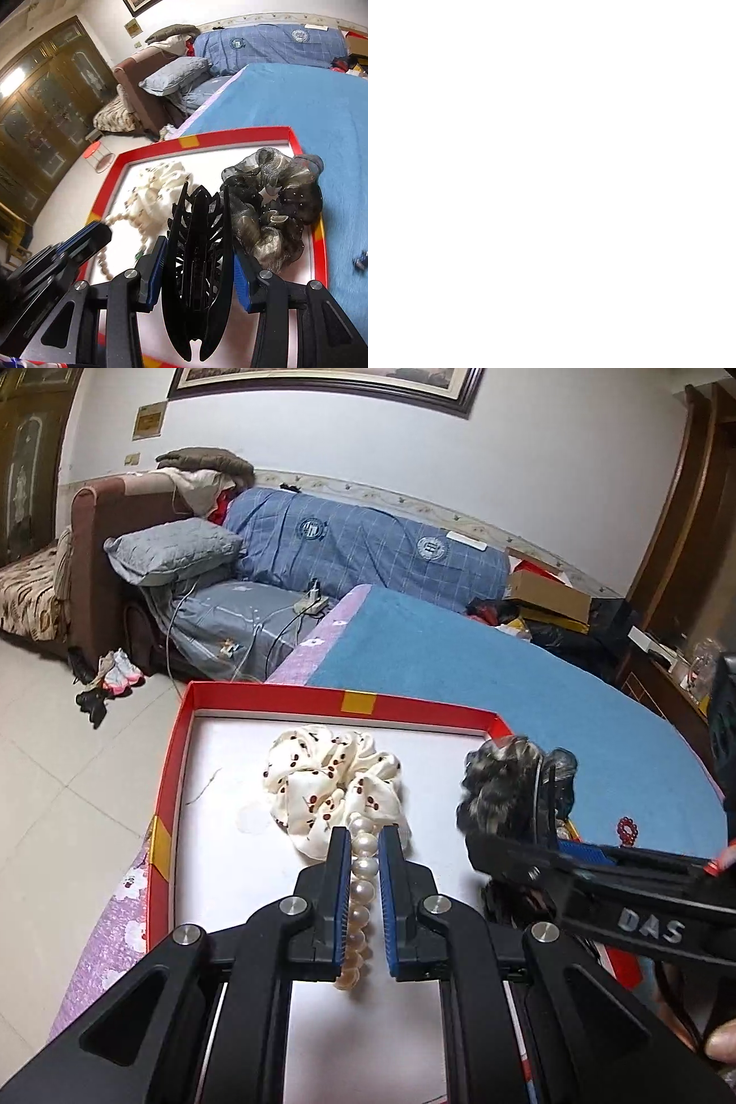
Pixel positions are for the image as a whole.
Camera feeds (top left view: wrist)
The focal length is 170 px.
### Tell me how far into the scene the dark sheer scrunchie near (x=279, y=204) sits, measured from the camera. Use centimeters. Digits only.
10

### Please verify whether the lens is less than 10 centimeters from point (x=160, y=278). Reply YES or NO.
YES

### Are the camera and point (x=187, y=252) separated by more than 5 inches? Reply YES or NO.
NO

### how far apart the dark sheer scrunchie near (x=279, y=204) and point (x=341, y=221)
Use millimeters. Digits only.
91

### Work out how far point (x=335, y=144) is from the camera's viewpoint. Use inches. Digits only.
6

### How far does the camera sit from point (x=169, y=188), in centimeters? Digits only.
18

